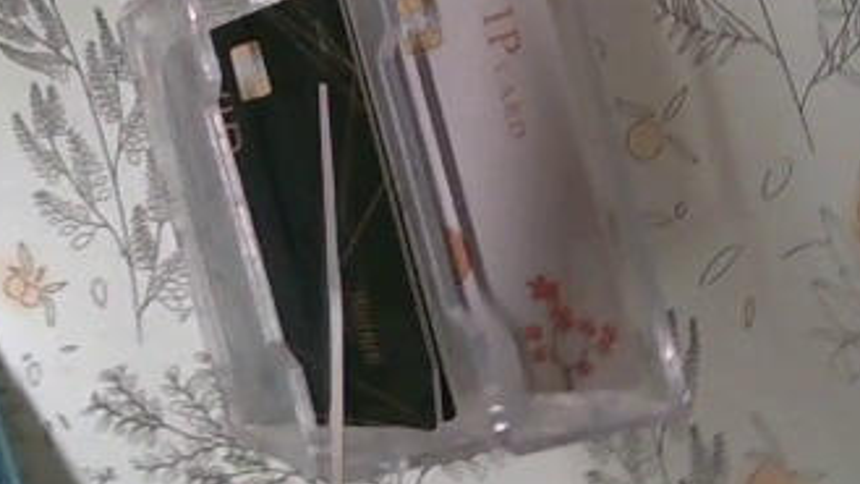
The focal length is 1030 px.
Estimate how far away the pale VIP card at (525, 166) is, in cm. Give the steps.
True span ≈ 2.6 cm
Opposite edges: (436, 189), (581, 153)
Apparent span = sqrt((581 - 436)^2 + (189 - 153)^2) = 149 px
Depth = focal length * true span / apparent span = 1030 * 2.6 / 149 = 18.0 cm
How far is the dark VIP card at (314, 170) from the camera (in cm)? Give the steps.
True span ≈ 8.4 cm
Opposite edges: (271, 10), (382, 424)
Apparent span = sqrt((382 - 271)^2 + (424 - 10)^2) = 429 px
Depth = focal length * true span / apparent span = 1030 * 8.4 / 429 = 20.2 cm
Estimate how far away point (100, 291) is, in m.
0.23
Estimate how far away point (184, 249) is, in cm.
23.2
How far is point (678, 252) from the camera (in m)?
0.24
